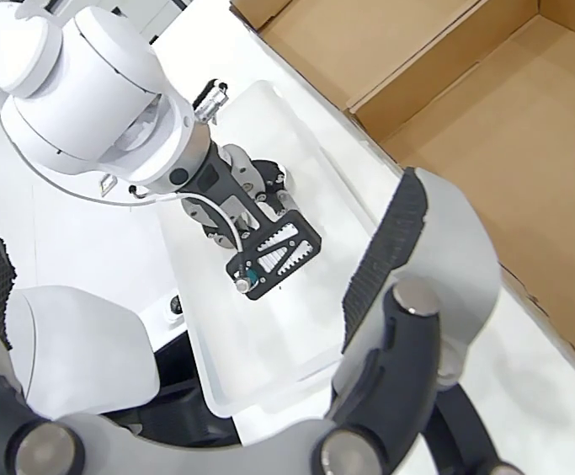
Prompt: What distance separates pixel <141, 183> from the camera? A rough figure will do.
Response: 29 cm

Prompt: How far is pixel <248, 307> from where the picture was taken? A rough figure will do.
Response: 48 cm

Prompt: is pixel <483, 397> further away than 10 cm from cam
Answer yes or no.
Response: yes

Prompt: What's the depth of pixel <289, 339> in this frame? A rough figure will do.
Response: 45 cm

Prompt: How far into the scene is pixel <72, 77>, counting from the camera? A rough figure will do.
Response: 22 cm

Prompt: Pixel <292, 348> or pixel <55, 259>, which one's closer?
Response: pixel <292, 348>

